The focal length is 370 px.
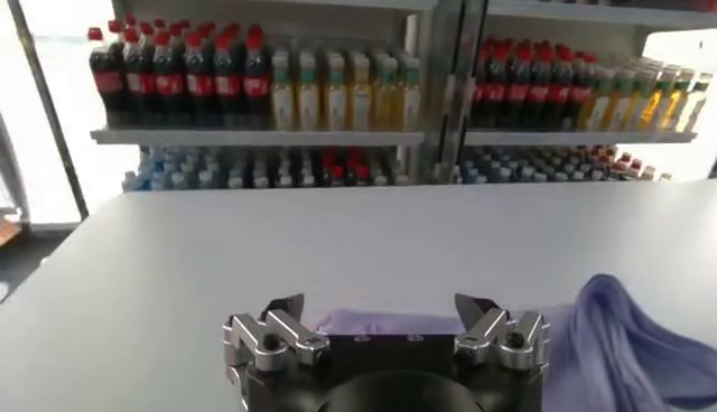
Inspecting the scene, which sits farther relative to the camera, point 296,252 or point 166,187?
point 166,187

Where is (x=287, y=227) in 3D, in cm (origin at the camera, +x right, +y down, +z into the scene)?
(-9.2, 2.3, 45.6)

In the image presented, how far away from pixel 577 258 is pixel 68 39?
1.711 metres

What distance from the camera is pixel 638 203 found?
58.2 centimetres

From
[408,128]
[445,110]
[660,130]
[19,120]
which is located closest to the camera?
[445,110]

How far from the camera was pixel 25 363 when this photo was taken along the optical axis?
0.273m

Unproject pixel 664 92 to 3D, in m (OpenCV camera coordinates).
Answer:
(0.959, -0.370, 1.152)

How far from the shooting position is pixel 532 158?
1.362m

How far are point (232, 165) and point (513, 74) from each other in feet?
2.925

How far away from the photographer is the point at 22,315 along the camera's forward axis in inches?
12.27

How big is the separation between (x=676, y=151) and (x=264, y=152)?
1.561 m

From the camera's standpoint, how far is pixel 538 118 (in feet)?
3.728

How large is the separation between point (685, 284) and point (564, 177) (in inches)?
35.97

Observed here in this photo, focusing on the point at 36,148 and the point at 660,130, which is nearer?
the point at 660,130

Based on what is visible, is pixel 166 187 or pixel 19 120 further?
pixel 19 120

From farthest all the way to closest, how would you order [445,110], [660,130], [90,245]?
1. [660,130]
2. [445,110]
3. [90,245]

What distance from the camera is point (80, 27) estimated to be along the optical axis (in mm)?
1288

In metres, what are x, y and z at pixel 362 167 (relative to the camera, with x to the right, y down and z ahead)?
(0.002, -0.129, 1.137)

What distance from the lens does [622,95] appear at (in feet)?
3.710

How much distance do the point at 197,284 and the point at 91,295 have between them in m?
0.092

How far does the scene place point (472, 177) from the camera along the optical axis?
47.78 inches

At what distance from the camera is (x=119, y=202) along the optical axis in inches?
19.05

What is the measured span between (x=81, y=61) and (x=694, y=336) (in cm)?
180.7
